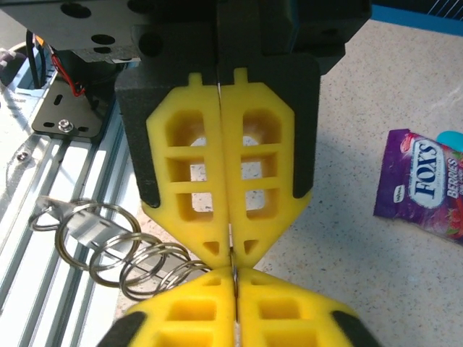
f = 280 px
fingertips to the purple snack packet = 30.7 centimeters.
